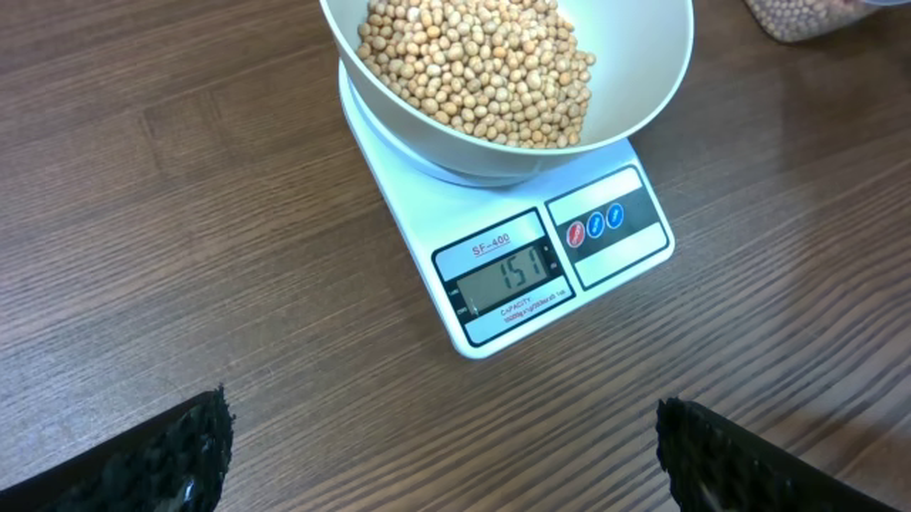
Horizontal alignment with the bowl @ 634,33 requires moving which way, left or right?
Right.

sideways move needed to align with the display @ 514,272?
Right by 3.2 cm.

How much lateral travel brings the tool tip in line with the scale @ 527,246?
Right by 4.0 cm.

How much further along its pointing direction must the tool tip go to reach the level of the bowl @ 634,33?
19.3 cm.

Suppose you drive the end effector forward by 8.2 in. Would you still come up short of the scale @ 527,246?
No.

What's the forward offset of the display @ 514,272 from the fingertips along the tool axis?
15.2 cm.

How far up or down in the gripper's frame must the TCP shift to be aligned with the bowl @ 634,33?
Up by 7.2 cm.

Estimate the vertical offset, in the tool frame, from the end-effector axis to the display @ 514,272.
Down by 4.6 cm.

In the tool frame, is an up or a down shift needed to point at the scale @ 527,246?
Down.

